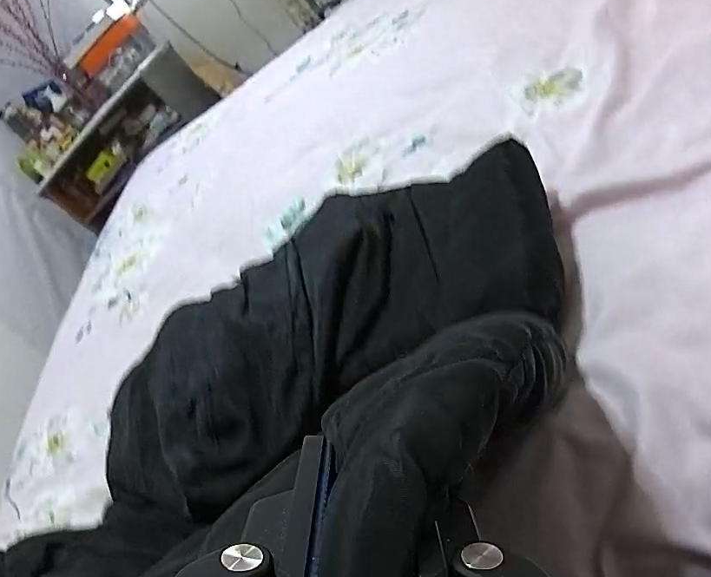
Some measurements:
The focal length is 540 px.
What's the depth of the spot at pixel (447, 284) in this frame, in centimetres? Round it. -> approximately 34 cm
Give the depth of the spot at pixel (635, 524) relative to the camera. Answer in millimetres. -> approximately 230 mm
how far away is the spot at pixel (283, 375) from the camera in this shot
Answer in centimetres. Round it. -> approximately 36 cm
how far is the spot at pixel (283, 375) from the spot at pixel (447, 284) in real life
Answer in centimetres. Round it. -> approximately 13 cm
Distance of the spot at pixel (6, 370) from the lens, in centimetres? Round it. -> approximately 145 cm
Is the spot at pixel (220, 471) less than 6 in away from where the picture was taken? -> no
